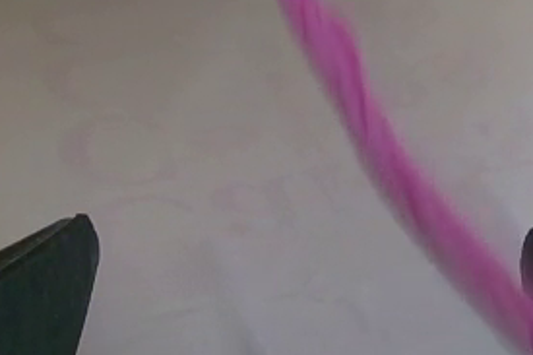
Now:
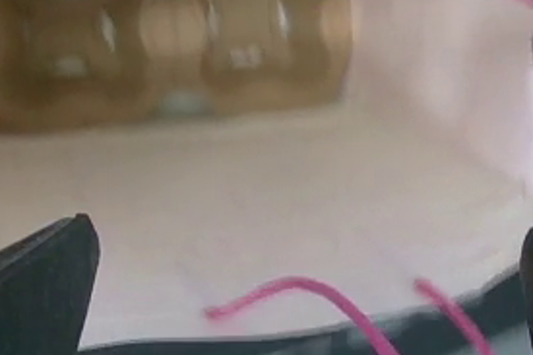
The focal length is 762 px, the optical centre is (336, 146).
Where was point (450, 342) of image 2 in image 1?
out of view
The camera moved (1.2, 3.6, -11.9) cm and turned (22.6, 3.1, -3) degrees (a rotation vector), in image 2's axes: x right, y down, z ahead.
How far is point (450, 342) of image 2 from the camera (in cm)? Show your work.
In image 1: out of view, so can't triangulate
Depth ≈ 60.0 cm
